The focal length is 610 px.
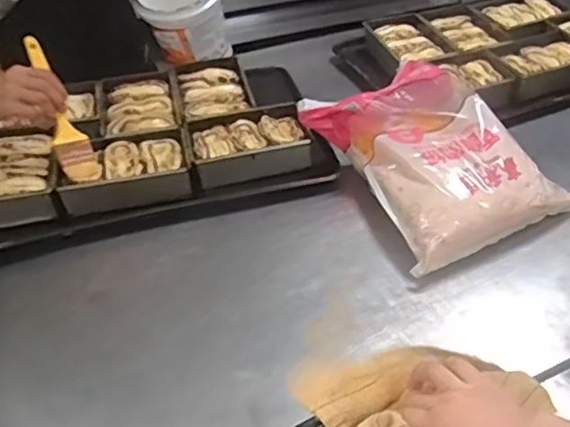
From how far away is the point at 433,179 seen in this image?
85.2 cm

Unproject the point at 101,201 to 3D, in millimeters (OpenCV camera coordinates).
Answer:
(-271, -15, 968)

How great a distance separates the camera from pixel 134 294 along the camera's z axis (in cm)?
84.1

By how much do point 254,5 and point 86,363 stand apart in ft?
7.758

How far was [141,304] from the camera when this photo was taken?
2.714 ft

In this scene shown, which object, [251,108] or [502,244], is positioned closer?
[502,244]

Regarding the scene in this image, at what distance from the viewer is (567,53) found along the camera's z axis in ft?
3.854

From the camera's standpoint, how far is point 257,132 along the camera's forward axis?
104.6 cm

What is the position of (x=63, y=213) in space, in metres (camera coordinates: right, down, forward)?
(-0.324, 0.003, 0.966)

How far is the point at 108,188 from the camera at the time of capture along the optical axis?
960 mm

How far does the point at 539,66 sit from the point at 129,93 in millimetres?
773

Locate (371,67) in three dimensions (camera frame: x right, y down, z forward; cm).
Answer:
(18.0, -29.8, 125.3)

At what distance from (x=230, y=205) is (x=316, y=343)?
322 mm

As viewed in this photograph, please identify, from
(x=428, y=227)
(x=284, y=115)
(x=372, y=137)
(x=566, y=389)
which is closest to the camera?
(x=566, y=389)

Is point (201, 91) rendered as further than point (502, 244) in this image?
Yes

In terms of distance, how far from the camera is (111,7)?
52.72 inches

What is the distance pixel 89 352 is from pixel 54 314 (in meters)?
0.096

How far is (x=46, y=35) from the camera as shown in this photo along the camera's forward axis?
1.349m

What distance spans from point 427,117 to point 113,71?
30.18 inches

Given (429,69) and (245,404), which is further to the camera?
(429,69)

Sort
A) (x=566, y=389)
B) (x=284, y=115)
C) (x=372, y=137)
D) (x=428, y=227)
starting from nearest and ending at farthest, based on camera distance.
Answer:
(x=566, y=389) → (x=428, y=227) → (x=372, y=137) → (x=284, y=115)

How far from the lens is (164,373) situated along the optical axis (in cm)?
74.3

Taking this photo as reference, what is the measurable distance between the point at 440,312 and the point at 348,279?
0.463 ft
